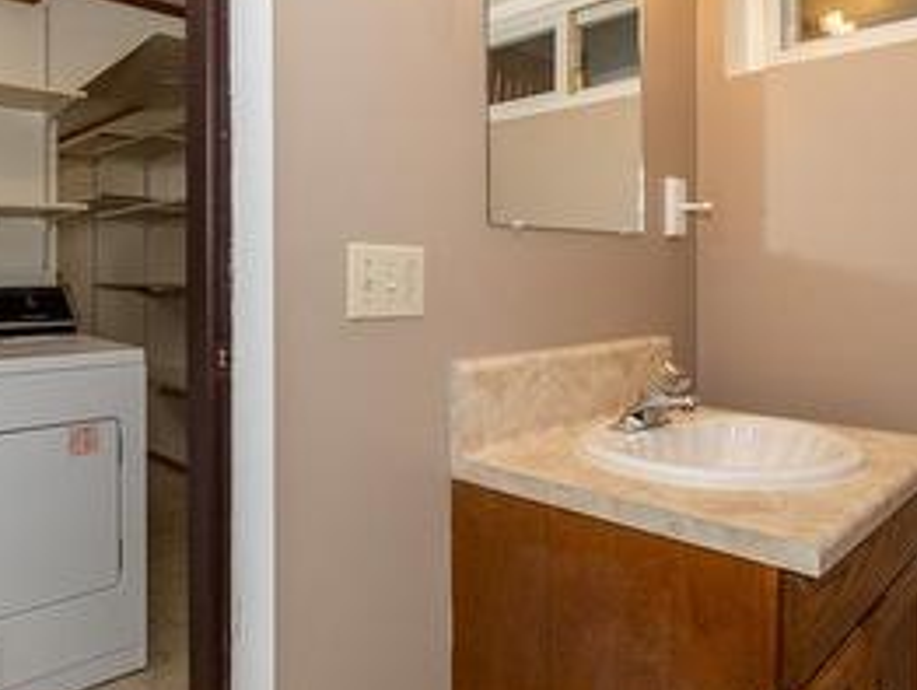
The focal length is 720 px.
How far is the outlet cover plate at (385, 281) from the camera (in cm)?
123.4
